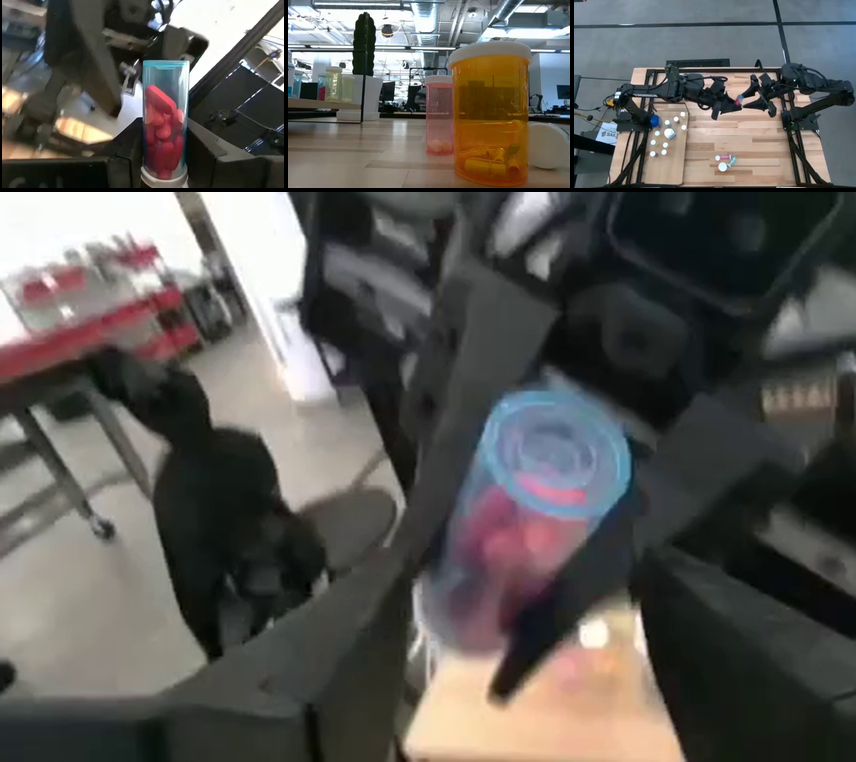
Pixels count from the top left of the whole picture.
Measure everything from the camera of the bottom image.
Is it an upward or downward move in the gripper's image to point at the bottle located at 519,509?
Answer: up
Is the bottle located at 519,509 left or right of the gripper, and by how much?
Answer: left 0.004 metres
